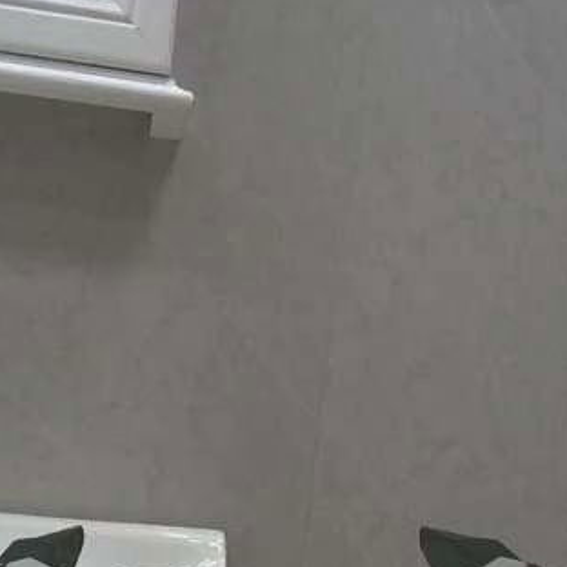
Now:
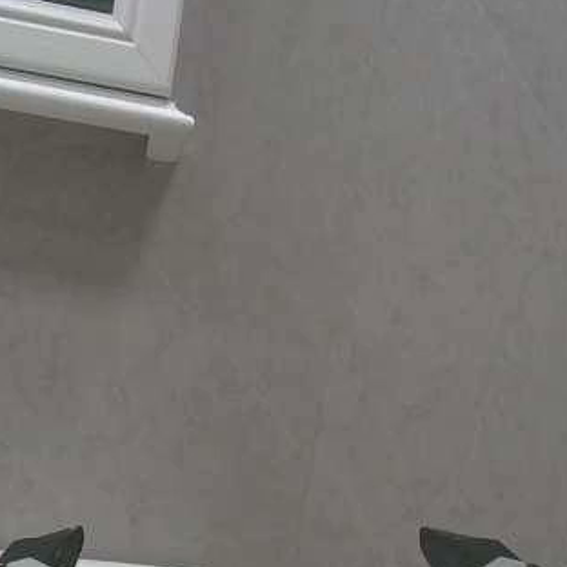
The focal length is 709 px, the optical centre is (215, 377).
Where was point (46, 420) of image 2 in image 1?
[64, 391]
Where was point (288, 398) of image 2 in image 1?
[294, 363]
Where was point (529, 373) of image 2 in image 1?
[529, 331]
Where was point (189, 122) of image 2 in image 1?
[190, 99]
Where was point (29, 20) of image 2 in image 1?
[34, 7]
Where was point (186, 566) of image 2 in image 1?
[203, 525]
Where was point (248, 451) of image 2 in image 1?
[257, 415]
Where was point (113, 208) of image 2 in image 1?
[120, 185]
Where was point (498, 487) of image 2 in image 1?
[502, 444]
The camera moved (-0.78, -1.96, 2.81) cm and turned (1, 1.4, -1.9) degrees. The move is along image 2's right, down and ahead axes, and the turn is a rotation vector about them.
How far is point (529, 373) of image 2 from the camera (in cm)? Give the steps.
Match in image 1: (529, 331)
Lens distortion: small
With the camera's turn undone = (529, 331) rotated by (-1, -1.4, 1.9) degrees = (509, 354)
Shift in x = 509 − 529 = -20 px
Pixels from centre = 509 − 215 = 294 px
Depth = (focal length × move right − pixels from centre × move ahead) ÷ shift = (709 × (-0.78) − 294 × 2.81) ÷ (-20) = (-553.02 − 826.14) ÷ (-20) = -1379.16 ÷ (-20) = 69.0 cm
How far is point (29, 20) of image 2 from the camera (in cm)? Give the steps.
Match in image 1: (34, 7)
Lens distortion: small
With the camera's turn undone = (34, 7) rotated by (-1, -1.4, 1.9) degrees = (29, 14)
Shift in y = 14 − 20 = -6 px, too small to triangulate
Estimated depth ≈ 48.7 cm
